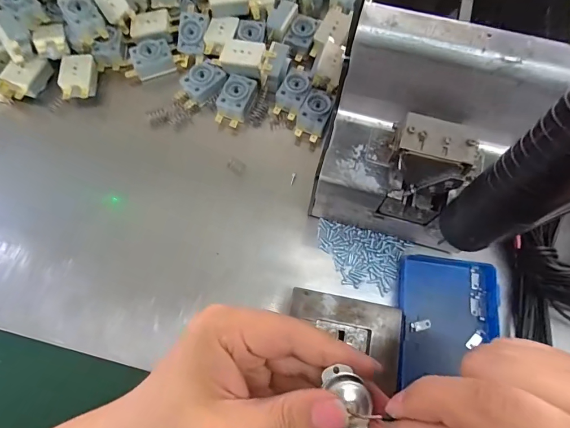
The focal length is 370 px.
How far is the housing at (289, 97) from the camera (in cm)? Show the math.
Edge pixels: (300, 70), (277, 115)
Actual size ≈ 4.6 cm
Size in the image = √((300 - 277)² + (115 - 70)²) = 51 px
Depth = focal length × actual size / size in the image = 370 × 4.6 / 51 = 33.4 cm
